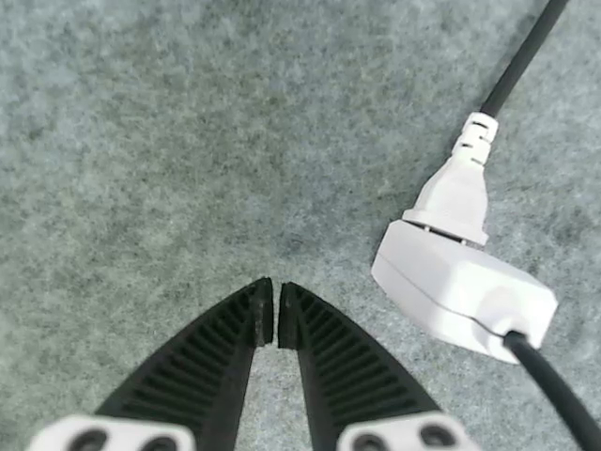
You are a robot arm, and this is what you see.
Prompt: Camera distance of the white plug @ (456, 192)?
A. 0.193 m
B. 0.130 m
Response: B

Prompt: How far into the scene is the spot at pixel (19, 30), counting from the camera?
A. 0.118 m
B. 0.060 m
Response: A

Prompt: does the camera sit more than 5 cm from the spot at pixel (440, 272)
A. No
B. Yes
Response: B

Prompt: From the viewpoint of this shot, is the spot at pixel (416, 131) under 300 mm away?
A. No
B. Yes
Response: B

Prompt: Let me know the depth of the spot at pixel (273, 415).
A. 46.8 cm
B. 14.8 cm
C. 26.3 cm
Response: B

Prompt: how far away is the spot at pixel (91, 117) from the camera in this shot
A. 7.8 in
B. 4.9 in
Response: B

